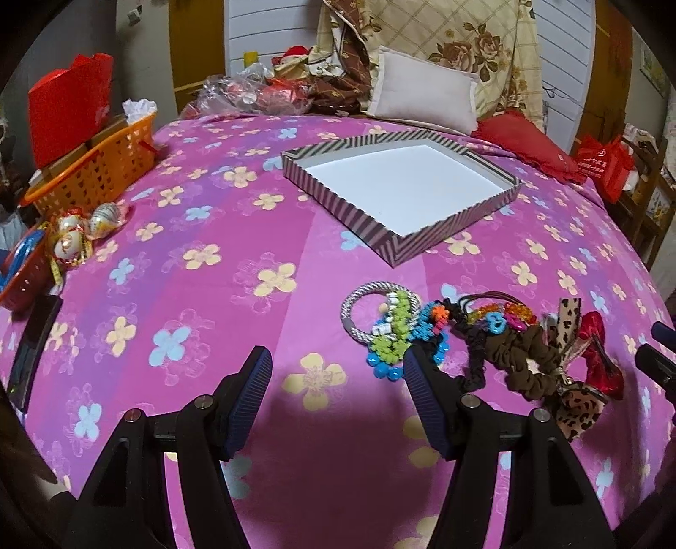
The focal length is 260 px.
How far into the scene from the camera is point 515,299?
21.1 cm

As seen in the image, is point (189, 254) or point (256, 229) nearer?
point (189, 254)

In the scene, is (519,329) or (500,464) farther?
(519,329)

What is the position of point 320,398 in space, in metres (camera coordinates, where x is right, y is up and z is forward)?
(-0.011, -0.074, 0.155)

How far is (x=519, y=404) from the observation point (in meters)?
0.147

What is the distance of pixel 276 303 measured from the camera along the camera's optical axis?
203mm

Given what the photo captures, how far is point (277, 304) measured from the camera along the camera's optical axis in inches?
7.98

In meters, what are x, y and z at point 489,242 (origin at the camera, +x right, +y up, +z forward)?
(0.182, 0.050, 0.272)

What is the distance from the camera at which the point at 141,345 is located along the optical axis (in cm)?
16.7

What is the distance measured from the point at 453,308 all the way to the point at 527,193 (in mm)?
413

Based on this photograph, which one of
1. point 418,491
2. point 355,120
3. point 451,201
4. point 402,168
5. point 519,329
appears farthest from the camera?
point 355,120

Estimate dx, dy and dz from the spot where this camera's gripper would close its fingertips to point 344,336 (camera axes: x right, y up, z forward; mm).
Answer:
(5, -4, 56)

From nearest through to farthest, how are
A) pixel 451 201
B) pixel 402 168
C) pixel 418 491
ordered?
pixel 418 491 → pixel 451 201 → pixel 402 168

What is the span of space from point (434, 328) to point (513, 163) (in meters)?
0.637

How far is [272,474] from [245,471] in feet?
0.056

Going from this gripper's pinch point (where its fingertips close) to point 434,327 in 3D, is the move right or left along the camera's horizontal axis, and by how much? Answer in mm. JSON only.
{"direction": "right", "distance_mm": 65}

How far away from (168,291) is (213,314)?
0.061 meters

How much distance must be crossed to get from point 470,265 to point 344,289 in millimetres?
137

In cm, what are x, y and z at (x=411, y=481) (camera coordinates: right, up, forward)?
(4.4, -12.0, 11.9)

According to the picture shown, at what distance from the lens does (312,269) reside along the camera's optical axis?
22.9cm

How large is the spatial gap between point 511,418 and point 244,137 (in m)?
0.619

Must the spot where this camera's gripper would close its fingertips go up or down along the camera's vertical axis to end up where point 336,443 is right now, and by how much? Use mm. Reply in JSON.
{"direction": "down", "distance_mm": 62}

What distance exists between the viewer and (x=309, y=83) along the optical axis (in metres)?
0.739

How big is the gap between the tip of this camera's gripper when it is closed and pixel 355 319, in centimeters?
6.8

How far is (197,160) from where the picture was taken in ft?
1.346

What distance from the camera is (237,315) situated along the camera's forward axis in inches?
7.64

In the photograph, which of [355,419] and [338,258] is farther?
[338,258]
